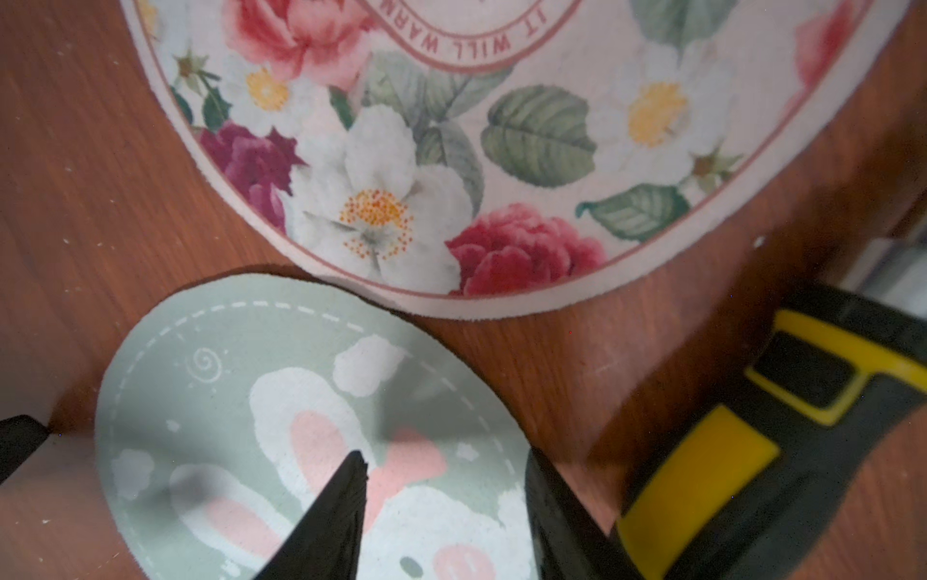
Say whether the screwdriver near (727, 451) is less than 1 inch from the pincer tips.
No
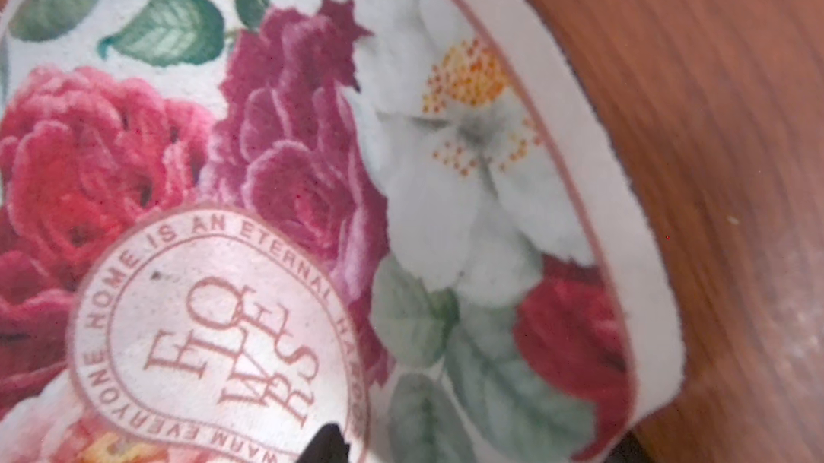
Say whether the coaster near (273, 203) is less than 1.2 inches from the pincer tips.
No
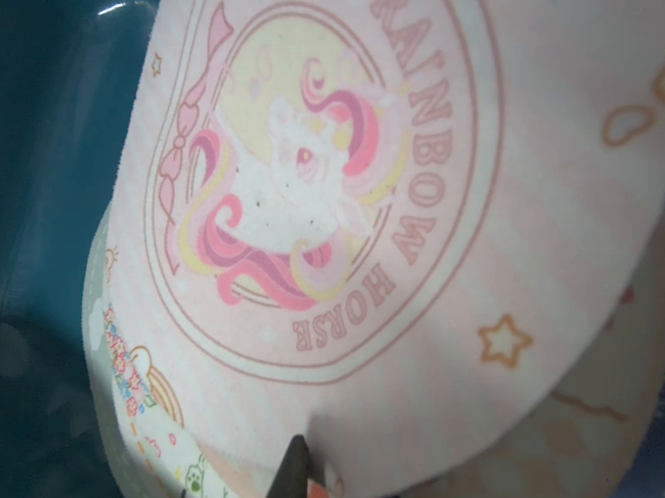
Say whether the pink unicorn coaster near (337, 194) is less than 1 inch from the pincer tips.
No
